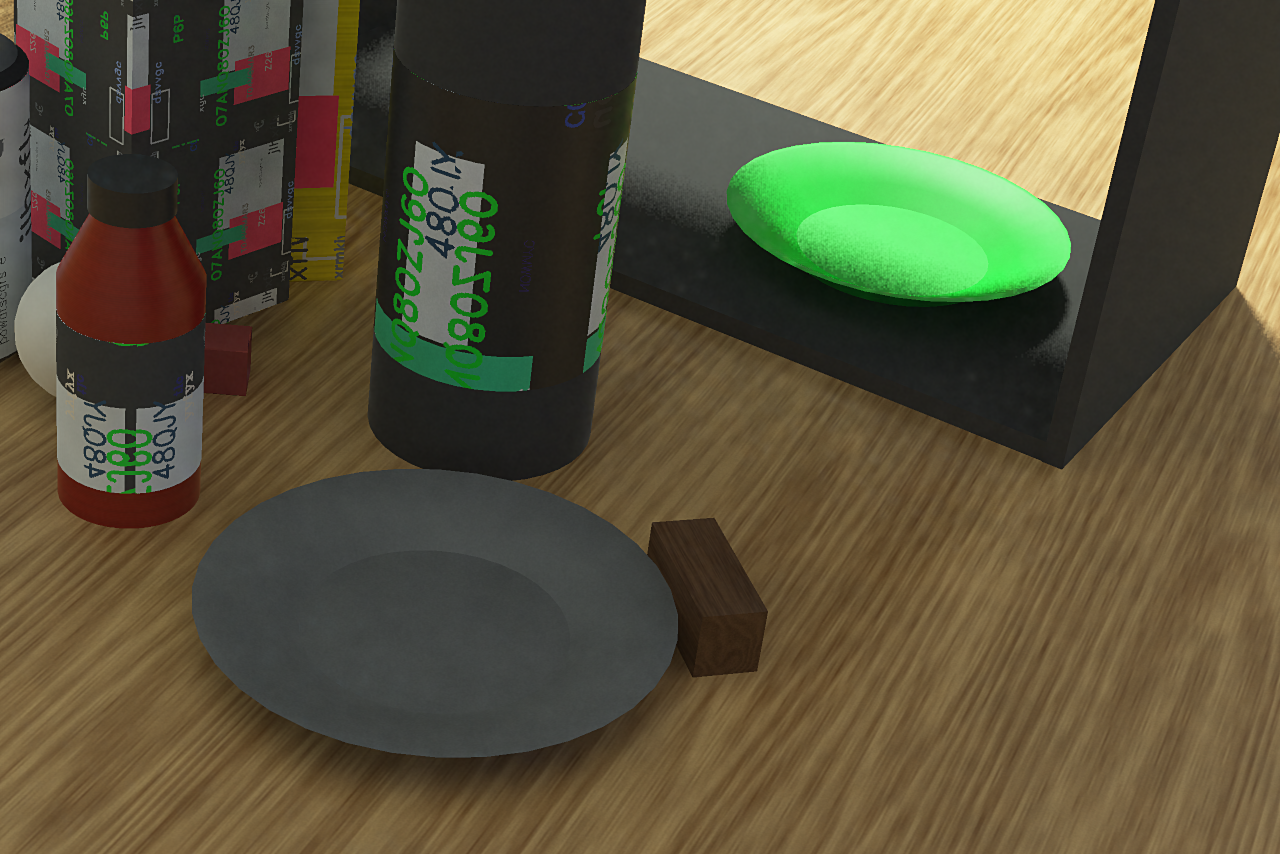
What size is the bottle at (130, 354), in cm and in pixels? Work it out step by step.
True span ≈ 13.4 cm
Endpoints: (130, 154), (130, 528)
Span in pixels = 528 - 154 = 374 px
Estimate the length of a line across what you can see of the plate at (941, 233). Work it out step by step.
True span ≈ 15.5 cm
Endpoints: (727, 191), (1068, 259)
Span in pixels = sqrt((1068 - 727)^2 + (259 - 191)^2) = 348 px
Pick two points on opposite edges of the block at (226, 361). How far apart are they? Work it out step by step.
True span ≈ 2.7 cm
Endpoints: (226, 394), (228, 325)
Span in pixels = sqrt((228 - 226)^2 + (394 - 325)^2) = 69 px
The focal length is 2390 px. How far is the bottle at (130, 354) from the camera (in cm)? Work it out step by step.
Distance from the camera = focal length * true span / span in pixels = 2390 * 13.4 / 374 = 85.6 cm
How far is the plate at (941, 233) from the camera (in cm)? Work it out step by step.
Distance from the camera = focal length * true span / span in pixels = 2390 * 15.5 / 348 = 106.5 cm
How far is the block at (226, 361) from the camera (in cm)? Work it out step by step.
Distance from the camera = focal length * true span / span in pixels = 2390 * 2.7 / 69 = 93.5 cm
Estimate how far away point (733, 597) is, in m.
0.814
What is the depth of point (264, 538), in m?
0.832
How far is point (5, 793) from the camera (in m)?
0.725
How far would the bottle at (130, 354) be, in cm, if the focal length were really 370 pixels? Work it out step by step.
Distance from the camera = focal length * true span / span in pixels = 370 * 13.4 / 374 = 13.3 cm
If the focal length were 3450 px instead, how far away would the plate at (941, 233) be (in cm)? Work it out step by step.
Distance from the camera = focal length * true span / span in pixels = 3450 * 15.5 / 348 = 153.7 cm
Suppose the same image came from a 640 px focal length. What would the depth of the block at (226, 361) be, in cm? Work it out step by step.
Distance from the camera = focal length * true span / span in pixels = 640 * 2.7 / 69 = 25.0 cm
